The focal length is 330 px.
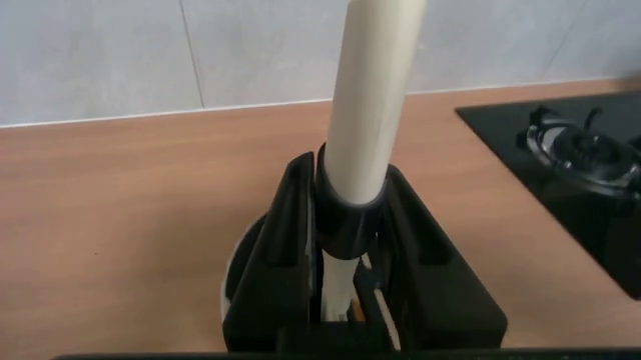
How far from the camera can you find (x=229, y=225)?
1.476 ft

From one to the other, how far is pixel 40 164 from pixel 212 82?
0.994 feet

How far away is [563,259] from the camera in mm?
378

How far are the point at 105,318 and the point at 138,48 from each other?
16.70 inches

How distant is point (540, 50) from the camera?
669mm

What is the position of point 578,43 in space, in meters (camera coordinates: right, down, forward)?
(0.540, -0.288, 0.679)

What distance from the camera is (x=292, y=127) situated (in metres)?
0.612

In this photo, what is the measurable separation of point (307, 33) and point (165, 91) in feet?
0.936

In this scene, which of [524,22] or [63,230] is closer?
[63,230]

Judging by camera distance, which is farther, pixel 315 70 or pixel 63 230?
pixel 315 70

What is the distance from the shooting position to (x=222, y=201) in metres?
0.479

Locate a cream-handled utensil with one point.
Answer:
(376, 90)

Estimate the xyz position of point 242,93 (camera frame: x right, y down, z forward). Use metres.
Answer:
(-0.155, -0.173, 0.642)

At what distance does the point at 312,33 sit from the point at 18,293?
554mm

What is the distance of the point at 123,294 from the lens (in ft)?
1.201

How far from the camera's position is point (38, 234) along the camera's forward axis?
1.334 ft

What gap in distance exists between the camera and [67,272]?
37.6cm

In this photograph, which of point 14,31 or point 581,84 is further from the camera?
point 581,84
